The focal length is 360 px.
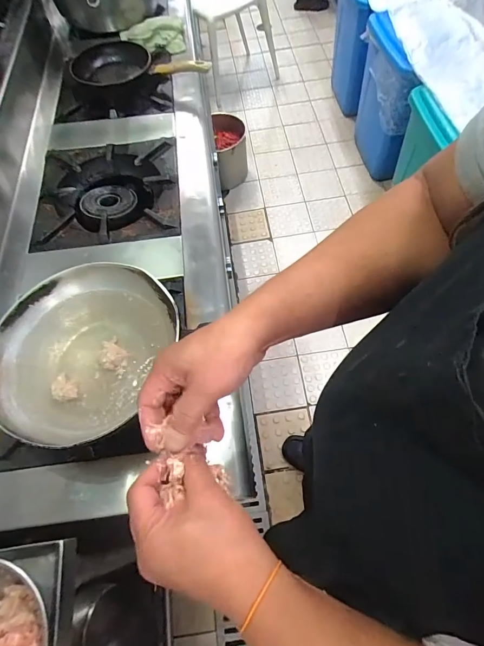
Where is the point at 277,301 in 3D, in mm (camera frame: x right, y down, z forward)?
(32, -19, 317)

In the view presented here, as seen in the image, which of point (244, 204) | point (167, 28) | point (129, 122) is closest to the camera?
point (129, 122)

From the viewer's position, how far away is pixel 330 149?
6.671ft

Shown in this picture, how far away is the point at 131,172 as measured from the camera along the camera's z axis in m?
0.84

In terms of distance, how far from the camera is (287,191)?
187.7cm

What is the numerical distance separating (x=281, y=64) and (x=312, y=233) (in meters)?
1.50

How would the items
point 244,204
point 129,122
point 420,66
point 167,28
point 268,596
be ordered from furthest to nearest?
point 244,204
point 420,66
point 167,28
point 129,122
point 268,596

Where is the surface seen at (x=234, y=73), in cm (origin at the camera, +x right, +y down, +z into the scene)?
(-4.8, -163.1, 233.4)

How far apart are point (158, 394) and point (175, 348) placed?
46 mm

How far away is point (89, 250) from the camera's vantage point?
2.306 ft

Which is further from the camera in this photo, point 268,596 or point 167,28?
point 167,28

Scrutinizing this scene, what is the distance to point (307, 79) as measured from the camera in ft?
7.65

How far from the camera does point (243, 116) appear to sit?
2.19m

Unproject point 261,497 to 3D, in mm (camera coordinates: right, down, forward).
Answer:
(69, 611, 1246)

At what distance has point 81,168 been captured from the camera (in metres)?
0.81

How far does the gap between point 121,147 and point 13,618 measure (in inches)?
34.05

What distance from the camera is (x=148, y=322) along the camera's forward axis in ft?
1.87

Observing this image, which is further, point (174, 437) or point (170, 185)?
point (170, 185)

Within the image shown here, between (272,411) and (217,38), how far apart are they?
2367mm

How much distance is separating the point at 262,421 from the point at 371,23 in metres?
1.68

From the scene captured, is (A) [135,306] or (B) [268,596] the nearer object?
(B) [268,596]

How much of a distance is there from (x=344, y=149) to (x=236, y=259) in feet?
3.16

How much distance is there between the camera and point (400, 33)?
54.19 inches
